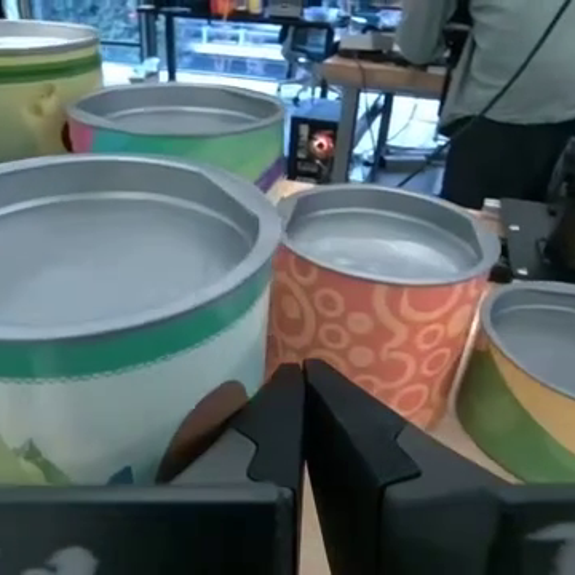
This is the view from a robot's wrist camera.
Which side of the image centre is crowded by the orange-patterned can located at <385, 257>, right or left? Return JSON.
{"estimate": "right"}
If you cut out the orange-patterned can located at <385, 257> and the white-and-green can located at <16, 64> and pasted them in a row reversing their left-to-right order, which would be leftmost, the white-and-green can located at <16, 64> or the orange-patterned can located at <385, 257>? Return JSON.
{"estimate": "the orange-patterned can"}
